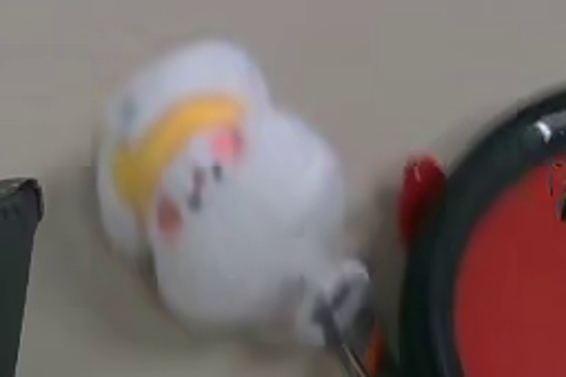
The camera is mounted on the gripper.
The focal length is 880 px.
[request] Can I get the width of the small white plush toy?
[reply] 4.6 cm.
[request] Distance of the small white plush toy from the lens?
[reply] 17.8 cm.
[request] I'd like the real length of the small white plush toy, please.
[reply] 6.6 cm.
